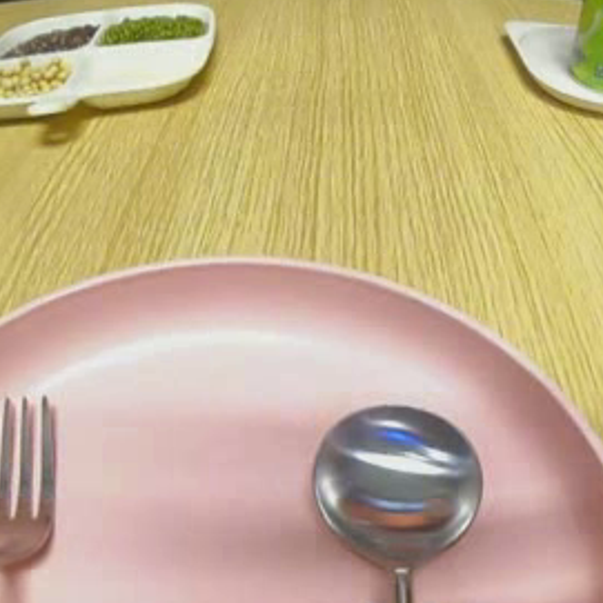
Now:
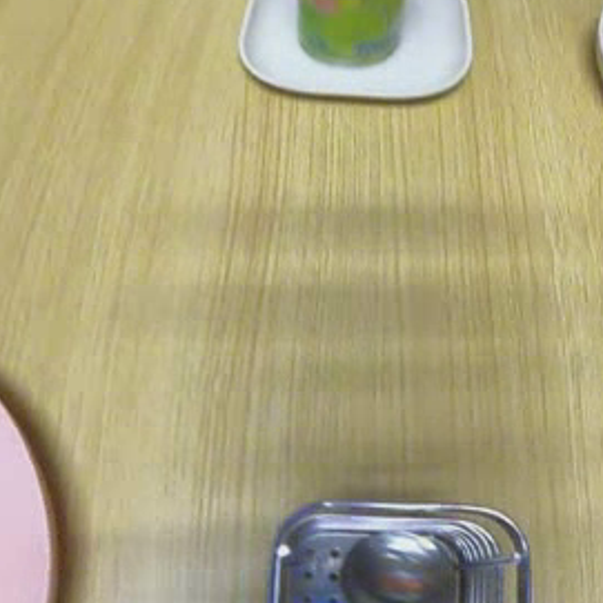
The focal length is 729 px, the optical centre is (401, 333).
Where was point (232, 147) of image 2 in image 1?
[567, 149]
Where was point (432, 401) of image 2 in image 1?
out of view
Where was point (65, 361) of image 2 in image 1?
[485, 323]
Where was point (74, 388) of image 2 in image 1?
[509, 349]
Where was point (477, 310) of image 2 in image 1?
out of view
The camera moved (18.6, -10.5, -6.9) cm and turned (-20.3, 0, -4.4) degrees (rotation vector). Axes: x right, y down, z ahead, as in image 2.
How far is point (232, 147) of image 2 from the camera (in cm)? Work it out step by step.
Same point in image 1: (567, 149)
Lens distortion: too large to triangulate
Depth ≈ 36.6 cm
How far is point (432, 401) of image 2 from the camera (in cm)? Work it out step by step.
Same point in image 1: out of view, so can't triangulate
Depth ≈ 31.9 cm
